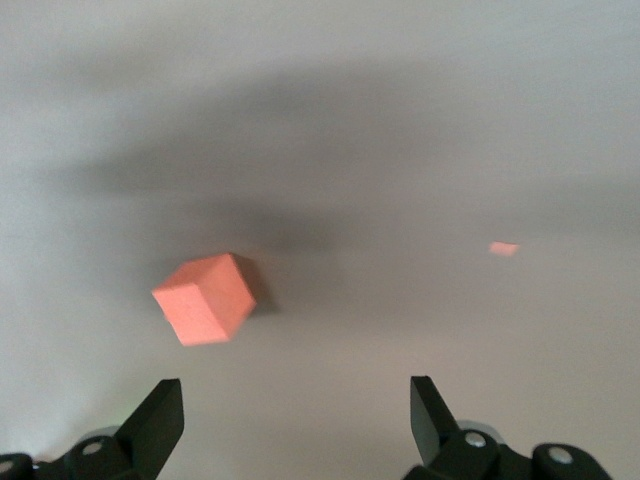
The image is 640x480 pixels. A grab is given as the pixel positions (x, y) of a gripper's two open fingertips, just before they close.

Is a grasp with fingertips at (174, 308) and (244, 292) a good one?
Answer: Yes

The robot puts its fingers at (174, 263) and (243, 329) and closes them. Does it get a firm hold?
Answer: Yes

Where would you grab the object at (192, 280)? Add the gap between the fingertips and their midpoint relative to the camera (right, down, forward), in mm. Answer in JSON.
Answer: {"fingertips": [[167, 269], [240, 331]], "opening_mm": 90, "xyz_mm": [-111, 56, 365]}

